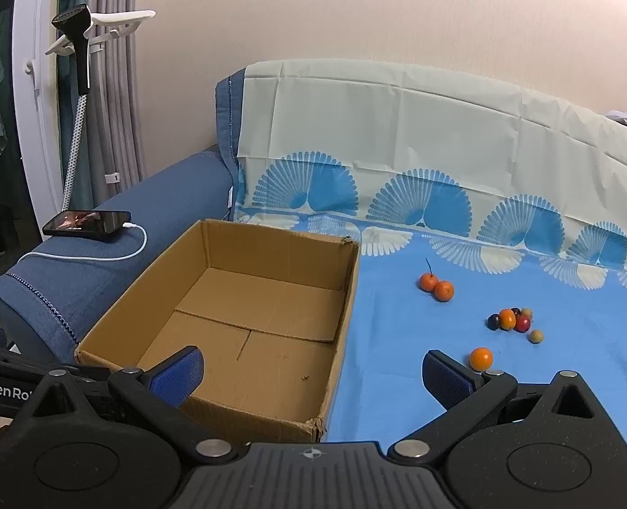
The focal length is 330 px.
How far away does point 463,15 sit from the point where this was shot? 69.7 centimeters.
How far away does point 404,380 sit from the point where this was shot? 45.1 centimeters.
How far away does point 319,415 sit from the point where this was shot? 26.5 centimeters.
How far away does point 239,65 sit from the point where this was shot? 90.6 centimeters.
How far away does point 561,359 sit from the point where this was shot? 46.4 centimeters.
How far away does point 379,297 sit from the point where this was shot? 62.1 centimeters.
